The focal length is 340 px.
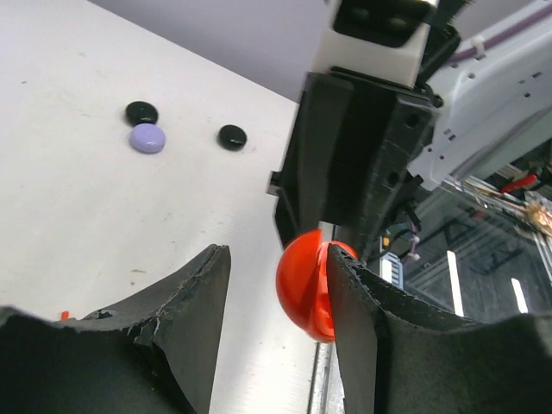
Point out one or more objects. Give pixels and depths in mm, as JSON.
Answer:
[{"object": "lavender pebble", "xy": [147, 139], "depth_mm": 488}, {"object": "counter", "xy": [78, 216], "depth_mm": 400}]

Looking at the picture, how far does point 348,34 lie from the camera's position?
178 mm

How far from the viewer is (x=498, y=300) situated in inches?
23.91

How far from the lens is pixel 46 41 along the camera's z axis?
0.55 m

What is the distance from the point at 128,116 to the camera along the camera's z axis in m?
0.51

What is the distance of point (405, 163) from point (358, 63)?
0.06m

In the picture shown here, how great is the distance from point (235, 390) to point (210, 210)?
0.759ft

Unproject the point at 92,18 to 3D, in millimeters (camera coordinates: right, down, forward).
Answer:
(-350, -366, 637)

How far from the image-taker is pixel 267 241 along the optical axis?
0.48 metres

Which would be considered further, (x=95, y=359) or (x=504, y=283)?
(x=504, y=283)

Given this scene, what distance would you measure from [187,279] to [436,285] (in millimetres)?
565

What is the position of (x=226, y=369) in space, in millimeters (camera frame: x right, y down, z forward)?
(-54, 172, 364)

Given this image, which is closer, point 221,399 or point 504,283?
point 221,399

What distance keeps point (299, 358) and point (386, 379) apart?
1.215 ft

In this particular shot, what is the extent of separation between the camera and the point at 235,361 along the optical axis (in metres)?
0.37

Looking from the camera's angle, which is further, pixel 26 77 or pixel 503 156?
pixel 503 156

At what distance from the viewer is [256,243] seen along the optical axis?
47.6 cm

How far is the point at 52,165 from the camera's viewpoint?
42.6 cm
